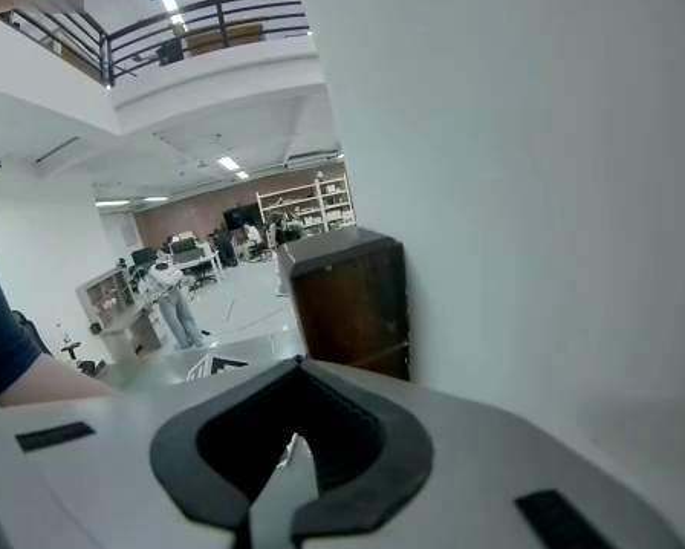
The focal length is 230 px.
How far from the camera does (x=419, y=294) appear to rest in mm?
280

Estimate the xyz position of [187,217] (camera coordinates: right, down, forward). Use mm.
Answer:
(-2976, -1065, 3754)

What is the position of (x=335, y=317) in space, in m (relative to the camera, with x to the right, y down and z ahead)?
(-0.008, 0.052, 0.279)

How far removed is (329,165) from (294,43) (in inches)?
109.27

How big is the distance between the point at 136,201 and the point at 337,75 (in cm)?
465.2

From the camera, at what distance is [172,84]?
51.25 inches

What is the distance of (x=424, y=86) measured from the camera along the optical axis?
157mm

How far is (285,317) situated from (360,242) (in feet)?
10.071

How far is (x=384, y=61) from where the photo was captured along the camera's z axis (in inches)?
7.11

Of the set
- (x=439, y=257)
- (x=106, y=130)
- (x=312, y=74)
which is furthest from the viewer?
(x=312, y=74)

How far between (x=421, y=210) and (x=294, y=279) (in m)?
0.151

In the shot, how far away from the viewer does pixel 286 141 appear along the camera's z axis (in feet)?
10.523

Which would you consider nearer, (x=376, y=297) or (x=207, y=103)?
(x=376, y=297)

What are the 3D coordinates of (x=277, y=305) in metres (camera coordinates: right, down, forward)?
(-0.992, 0.484, 3.468)

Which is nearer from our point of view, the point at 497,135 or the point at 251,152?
the point at 497,135

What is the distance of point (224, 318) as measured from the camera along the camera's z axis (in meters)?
3.181

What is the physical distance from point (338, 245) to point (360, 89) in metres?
0.202

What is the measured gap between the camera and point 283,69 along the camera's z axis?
5.205 feet

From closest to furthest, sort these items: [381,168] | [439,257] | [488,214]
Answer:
[488,214], [439,257], [381,168]

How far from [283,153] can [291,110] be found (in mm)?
1082

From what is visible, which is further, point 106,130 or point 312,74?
point 312,74

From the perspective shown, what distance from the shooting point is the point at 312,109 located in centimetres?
252.9

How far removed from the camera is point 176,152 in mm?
2493
